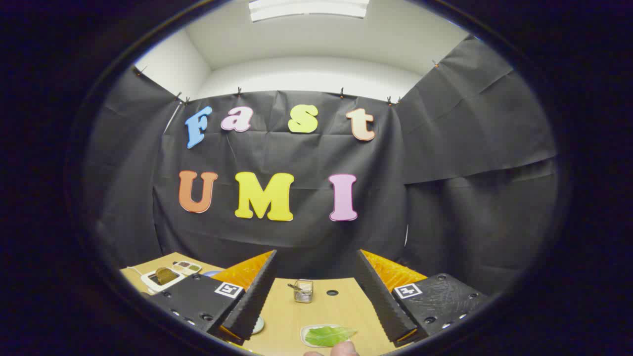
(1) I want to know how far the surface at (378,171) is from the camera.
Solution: 943 millimetres or so.
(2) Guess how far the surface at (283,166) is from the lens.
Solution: 920 millimetres from the camera.
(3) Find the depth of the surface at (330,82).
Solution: 1029 millimetres.
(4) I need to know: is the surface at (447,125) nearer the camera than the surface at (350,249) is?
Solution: Yes.
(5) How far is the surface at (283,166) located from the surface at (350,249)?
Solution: I get 711 millimetres.
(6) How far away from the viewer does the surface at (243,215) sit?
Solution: The depth is 854 millimetres.
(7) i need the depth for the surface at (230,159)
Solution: The camera is 884 millimetres from the surface at (230,159).
